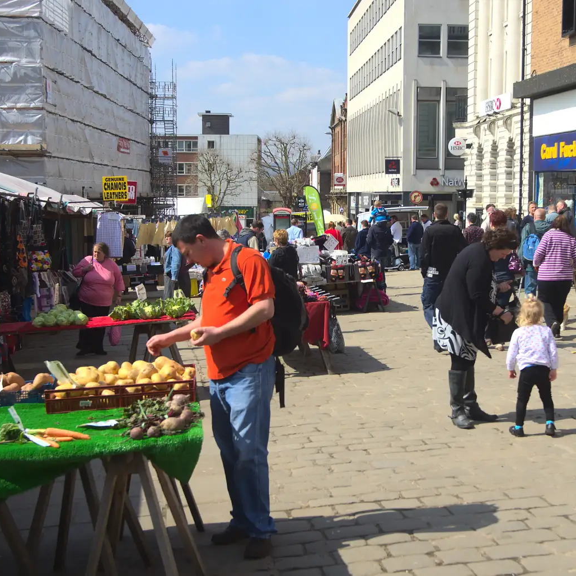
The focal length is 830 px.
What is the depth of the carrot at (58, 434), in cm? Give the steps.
Edges: (27, 430), (89, 436)
True span ≈ 30.5 cm
Span in the image = √((89 - 27)² + (436 - 430)²) = 62 px
Distance from the camera = focal length × true span / span in the image = 830 × 30.5 / 62 = 408.3 cm
